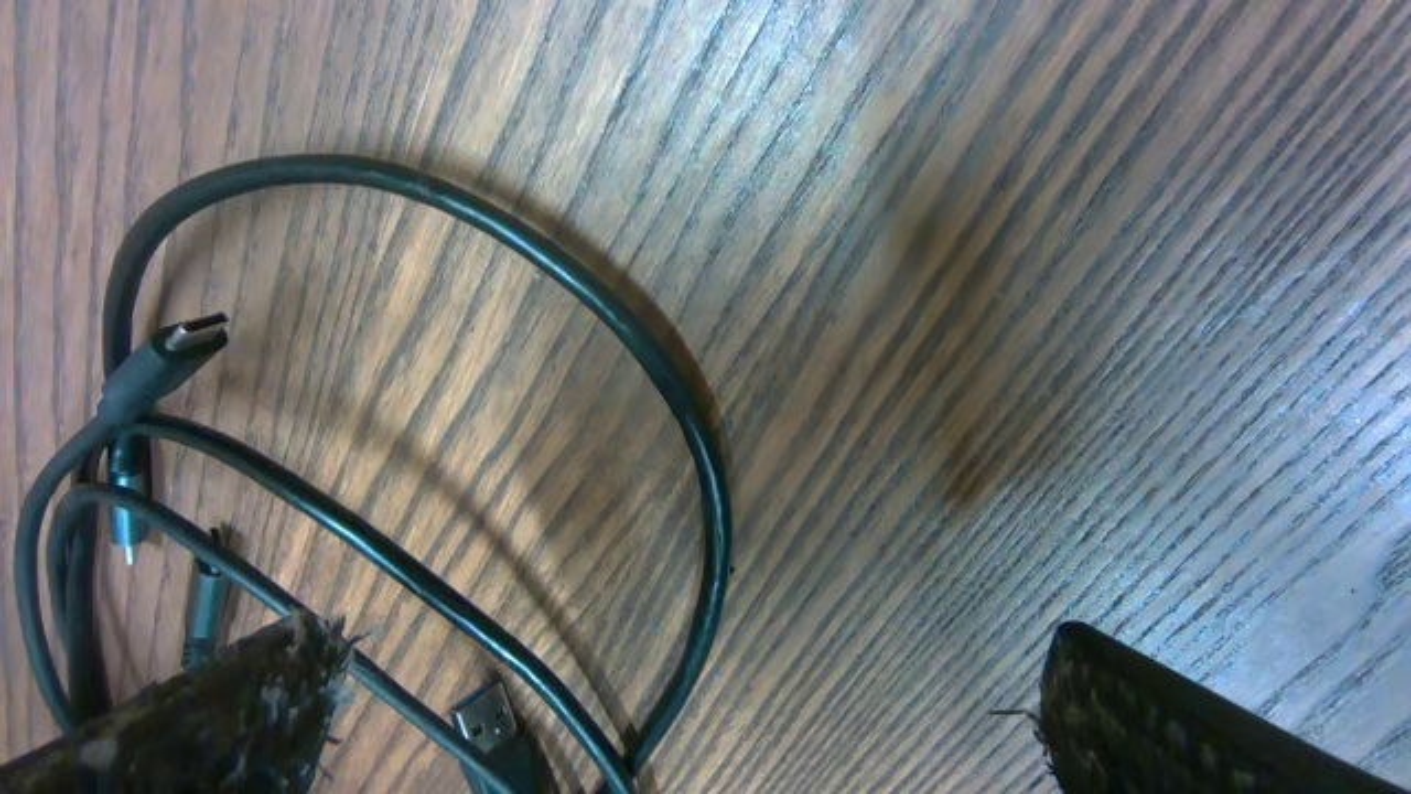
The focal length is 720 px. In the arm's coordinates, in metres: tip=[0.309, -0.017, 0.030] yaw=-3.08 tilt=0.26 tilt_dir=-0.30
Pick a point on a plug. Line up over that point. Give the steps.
Plug: at (488, 724)
Where the gripper would land: (753, 513)
Gap right in the image: about -0.059 m
Gap up in the image: about -0.061 m
Image right, in the arm's axes = (cos(yaw), sin(yaw)) = (cos(-3.08), sin(-3.08)) = (-0.998, -0.062)
Image up, in the arm's axes = (-sin(yaw), cos(yaw)) = (0.062, -0.998)
Move = gap right * image right + gap up * image up = -0.059 * (-0.998, -0.062) + (-0.061) * (0.062, -0.998) = (0.055, 0.065) m
Target = tip + move = (0.309, -0.017) + (0.055, 0.065) = (0.364, 0.048) m
Length of the move = sqrt(0.055^2 + 0.065^2) = 0.085 m
Lined up before moving (within 0.02 m)? 0.085 >= 0.02, so no
